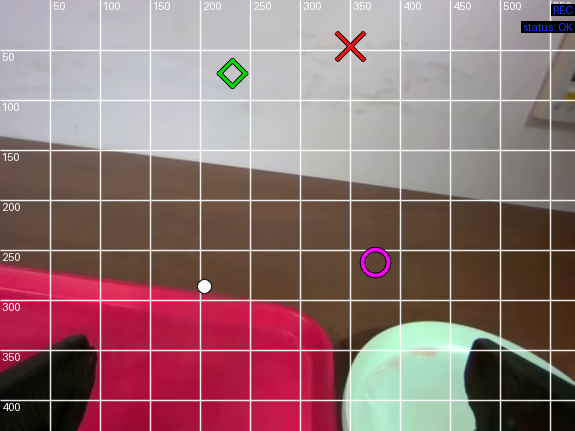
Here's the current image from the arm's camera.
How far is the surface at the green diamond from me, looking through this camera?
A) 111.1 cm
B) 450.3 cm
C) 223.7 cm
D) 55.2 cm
D

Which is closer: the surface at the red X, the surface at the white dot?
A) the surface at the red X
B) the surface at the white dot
B

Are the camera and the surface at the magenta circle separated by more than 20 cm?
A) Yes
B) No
A

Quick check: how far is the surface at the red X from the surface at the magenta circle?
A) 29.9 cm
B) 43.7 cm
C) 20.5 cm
A

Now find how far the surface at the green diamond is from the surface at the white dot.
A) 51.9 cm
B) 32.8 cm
B

